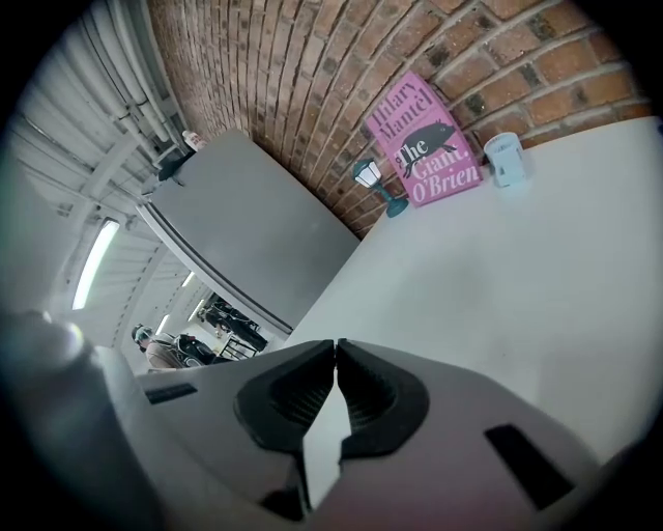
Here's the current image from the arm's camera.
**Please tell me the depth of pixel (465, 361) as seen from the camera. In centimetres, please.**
~9.6 cm

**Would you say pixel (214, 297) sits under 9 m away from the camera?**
yes

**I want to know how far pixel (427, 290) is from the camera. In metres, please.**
~0.182 m

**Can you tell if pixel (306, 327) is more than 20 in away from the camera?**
no

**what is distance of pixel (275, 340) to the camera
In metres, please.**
~2.765 m

